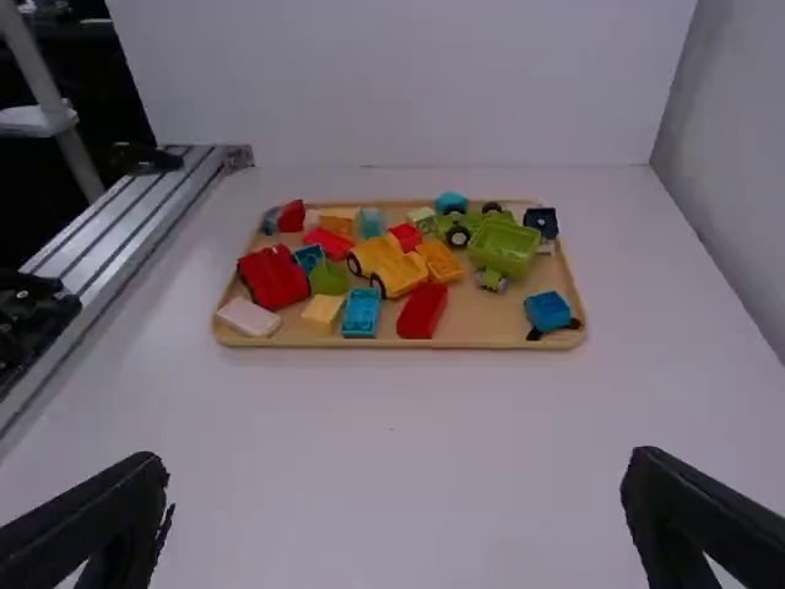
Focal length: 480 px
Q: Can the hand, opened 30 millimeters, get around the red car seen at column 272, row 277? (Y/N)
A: N
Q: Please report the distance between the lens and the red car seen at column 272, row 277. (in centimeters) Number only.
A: 51.6
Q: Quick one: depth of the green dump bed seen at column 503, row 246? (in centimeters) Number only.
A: 52.4
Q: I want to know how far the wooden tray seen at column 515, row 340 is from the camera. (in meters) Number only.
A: 0.465
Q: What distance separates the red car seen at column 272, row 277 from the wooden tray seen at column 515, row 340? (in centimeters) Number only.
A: 26.0
